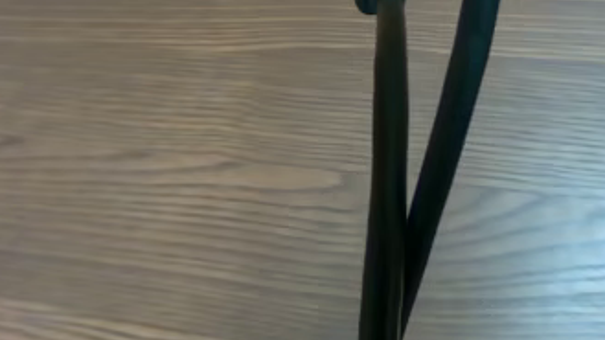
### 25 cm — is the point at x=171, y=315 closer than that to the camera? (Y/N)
N.

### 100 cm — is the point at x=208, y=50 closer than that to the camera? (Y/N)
Y.

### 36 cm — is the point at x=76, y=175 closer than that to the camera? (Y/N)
N.

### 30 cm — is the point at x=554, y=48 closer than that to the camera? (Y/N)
N.

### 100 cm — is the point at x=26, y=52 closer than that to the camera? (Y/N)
Y.

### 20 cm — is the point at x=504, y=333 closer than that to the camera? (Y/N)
N.

